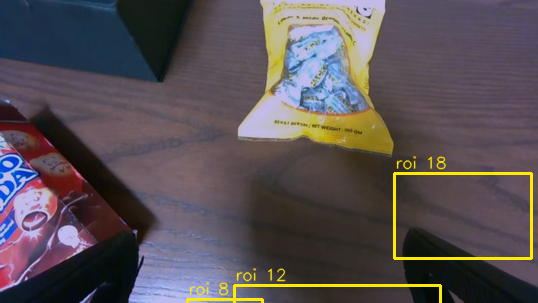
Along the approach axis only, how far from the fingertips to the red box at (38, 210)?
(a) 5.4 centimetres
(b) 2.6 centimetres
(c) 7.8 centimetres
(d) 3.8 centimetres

a

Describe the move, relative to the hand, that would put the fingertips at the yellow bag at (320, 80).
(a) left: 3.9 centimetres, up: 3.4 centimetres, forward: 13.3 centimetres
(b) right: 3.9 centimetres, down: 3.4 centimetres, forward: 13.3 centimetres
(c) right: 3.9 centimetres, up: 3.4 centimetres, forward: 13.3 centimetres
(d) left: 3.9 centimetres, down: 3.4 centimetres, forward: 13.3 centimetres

c

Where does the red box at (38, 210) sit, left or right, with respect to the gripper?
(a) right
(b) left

b

